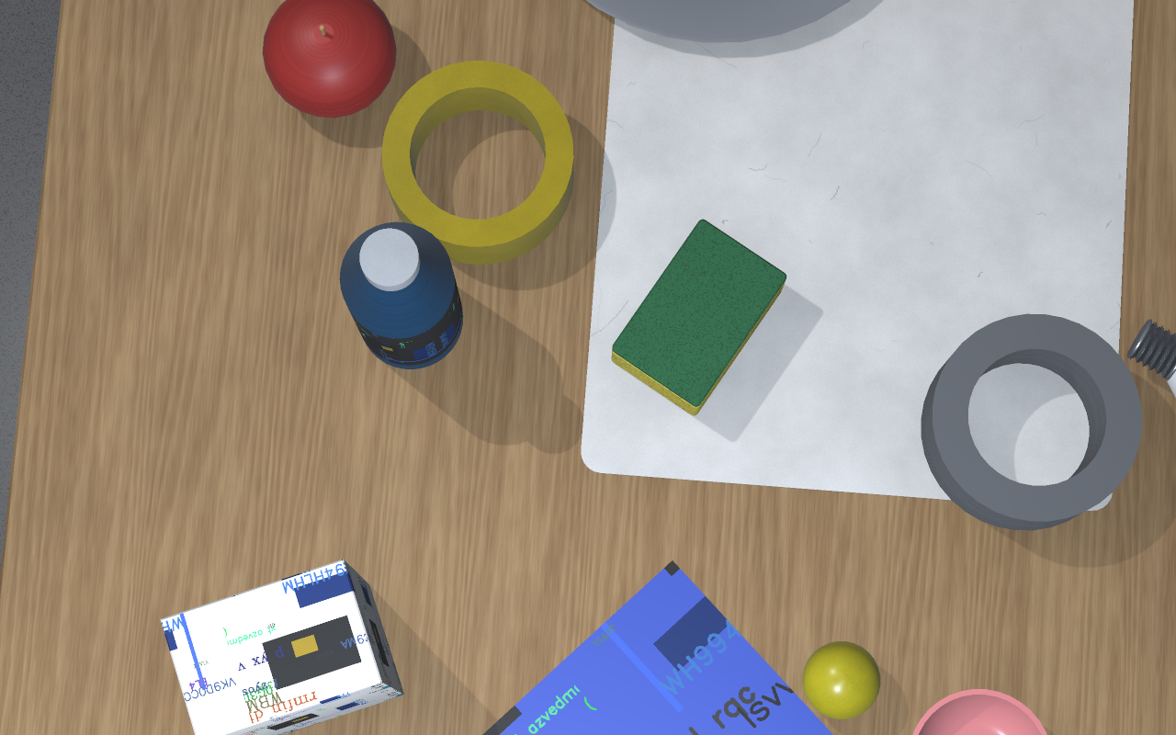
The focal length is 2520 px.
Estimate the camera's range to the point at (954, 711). It's roughly 139 centimeters from the lens.
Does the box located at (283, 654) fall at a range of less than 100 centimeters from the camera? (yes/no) no
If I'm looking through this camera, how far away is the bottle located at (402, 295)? 130 centimeters, roughly.
